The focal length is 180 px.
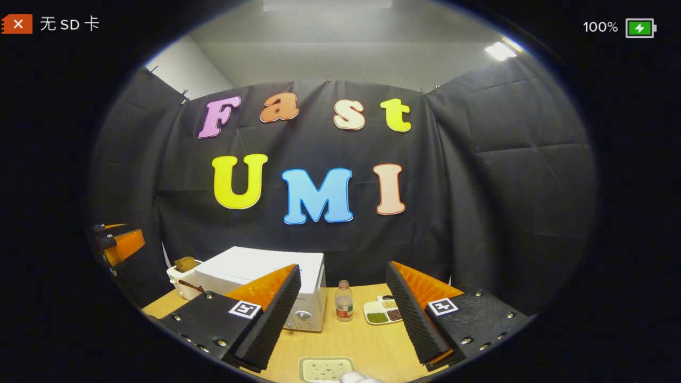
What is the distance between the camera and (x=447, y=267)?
79.0 cm

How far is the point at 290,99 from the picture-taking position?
0.812 m

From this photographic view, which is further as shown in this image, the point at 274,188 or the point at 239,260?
the point at 274,188

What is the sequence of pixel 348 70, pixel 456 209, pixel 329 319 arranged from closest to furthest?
pixel 329 319 → pixel 456 209 → pixel 348 70

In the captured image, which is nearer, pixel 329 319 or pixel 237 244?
pixel 329 319

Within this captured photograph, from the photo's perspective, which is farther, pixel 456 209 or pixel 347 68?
pixel 347 68

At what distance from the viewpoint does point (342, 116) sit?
85.6 cm

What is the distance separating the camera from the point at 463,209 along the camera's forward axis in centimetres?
66.7

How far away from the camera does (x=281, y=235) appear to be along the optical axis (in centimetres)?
79.7

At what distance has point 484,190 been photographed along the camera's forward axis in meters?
0.571

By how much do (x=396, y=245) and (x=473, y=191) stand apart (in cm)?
52.1

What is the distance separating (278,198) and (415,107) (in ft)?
3.477

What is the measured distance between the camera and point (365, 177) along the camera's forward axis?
33.83 inches

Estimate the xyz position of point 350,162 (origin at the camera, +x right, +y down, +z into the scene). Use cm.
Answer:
(4.8, -19.0, 85.2)

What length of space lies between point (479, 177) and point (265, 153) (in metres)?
1.055

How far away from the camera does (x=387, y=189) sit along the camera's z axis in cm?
87.1

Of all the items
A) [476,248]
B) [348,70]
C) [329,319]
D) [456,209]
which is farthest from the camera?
[348,70]

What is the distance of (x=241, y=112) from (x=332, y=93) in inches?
21.96

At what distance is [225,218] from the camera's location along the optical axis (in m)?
0.747

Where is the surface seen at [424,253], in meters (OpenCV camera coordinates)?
(0.486, 0.388, 0.864)

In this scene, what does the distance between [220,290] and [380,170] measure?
0.918 m

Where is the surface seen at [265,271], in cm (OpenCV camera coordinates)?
(-23.3, 26.4, 43.9)

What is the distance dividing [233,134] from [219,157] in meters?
0.165
